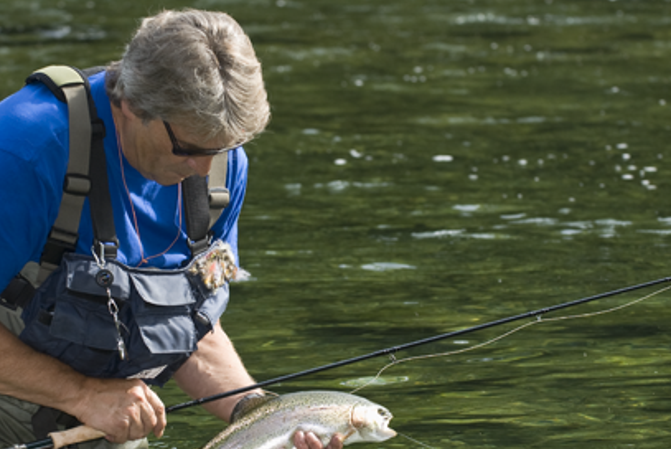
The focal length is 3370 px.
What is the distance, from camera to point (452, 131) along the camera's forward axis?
2457cm

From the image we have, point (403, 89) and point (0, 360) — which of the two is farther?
point (403, 89)

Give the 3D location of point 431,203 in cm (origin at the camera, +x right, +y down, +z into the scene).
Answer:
(56, -12, 1960)

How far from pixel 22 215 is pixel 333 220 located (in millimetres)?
10350

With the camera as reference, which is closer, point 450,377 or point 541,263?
point 450,377

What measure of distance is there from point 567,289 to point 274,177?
6346mm

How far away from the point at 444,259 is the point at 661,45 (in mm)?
17309

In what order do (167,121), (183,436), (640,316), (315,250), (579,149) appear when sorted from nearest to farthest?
(167,121), (183,436), (640,316), (315,250), (579,149)

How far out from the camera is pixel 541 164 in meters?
21.7

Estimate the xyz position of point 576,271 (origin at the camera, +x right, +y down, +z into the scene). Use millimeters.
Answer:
(1133, 221, 15869)

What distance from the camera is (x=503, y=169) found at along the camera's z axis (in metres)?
21.5

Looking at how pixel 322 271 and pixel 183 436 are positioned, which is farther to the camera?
pixel 322 271

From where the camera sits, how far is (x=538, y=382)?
41.1 ft

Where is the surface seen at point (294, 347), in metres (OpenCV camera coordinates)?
(-0.17, 0.49, 13.57)

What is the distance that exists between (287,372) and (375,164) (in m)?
9.37

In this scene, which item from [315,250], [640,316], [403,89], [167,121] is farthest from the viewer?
[403,89]

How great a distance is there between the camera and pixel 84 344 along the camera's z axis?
350 inches

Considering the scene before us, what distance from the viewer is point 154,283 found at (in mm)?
8967

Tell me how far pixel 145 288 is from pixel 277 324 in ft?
17.9

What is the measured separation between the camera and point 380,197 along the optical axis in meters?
20.0

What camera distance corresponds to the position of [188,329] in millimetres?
9248

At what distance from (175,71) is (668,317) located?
6.62 metres

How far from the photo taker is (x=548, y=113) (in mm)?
26022
